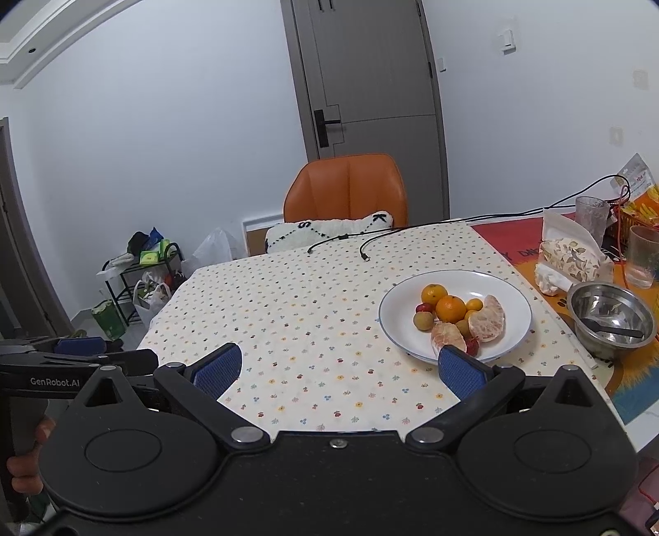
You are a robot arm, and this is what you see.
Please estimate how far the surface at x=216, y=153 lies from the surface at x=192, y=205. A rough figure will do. 39 cm
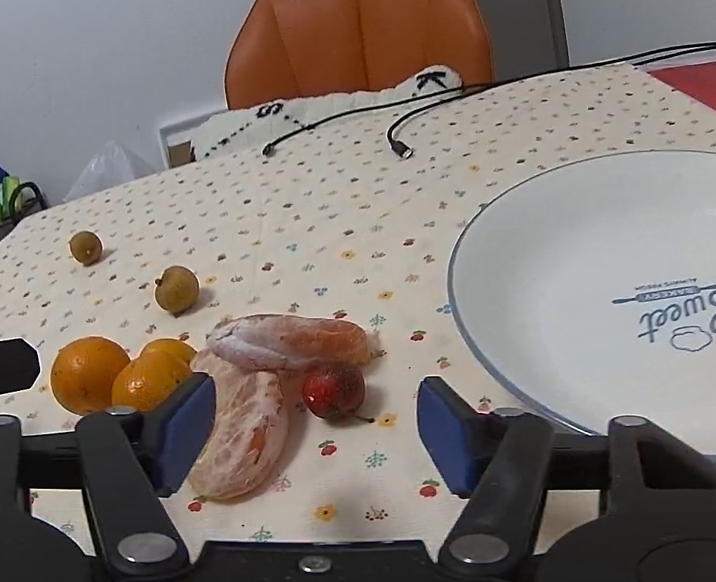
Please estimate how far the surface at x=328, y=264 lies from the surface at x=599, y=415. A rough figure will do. 19 cm
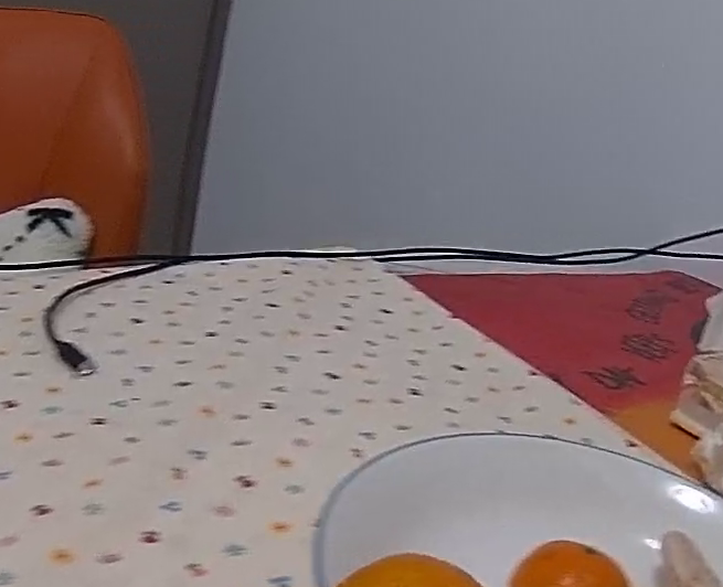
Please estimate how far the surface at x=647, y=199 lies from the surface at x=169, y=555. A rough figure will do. 87 cm
